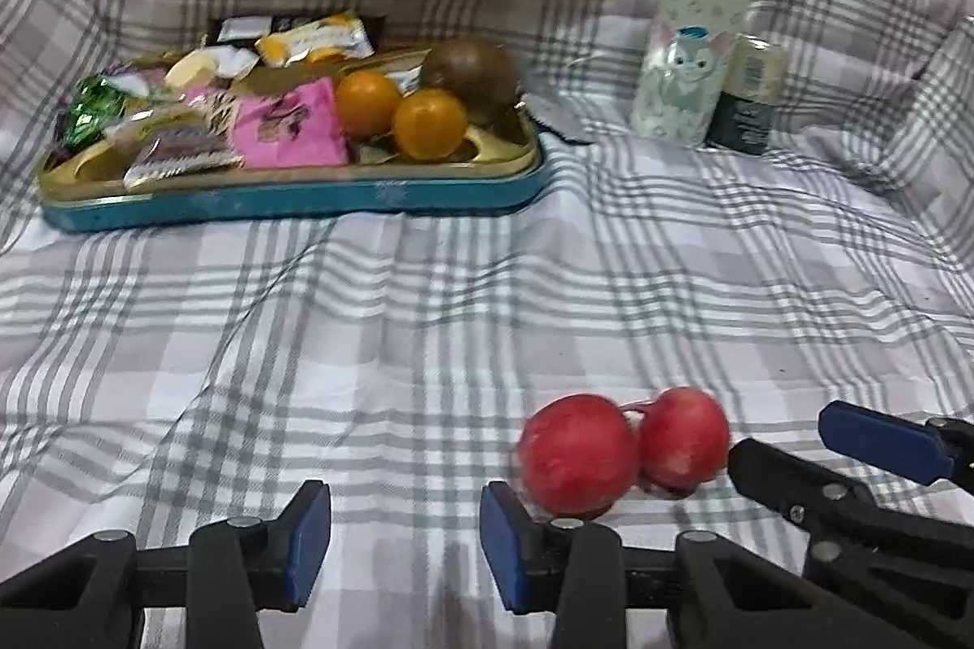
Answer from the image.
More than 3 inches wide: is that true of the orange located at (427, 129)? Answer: No
